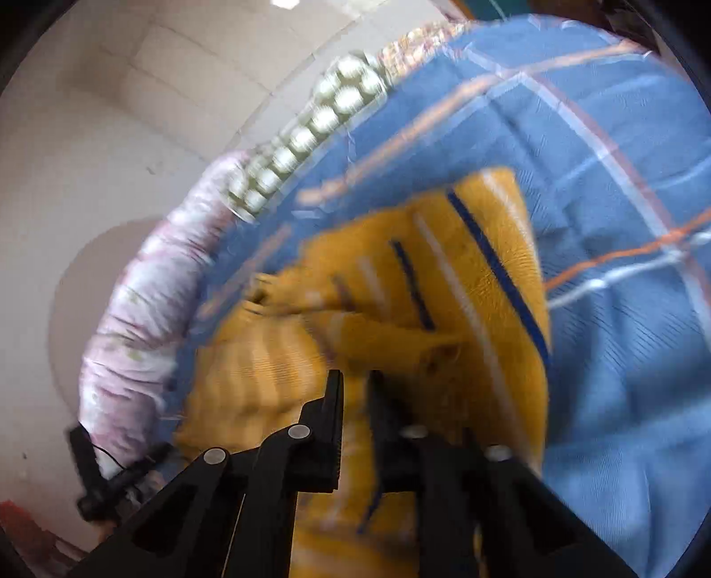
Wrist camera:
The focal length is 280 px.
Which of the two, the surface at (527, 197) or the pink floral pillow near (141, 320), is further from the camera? the pink floral pillow near (141, 320)
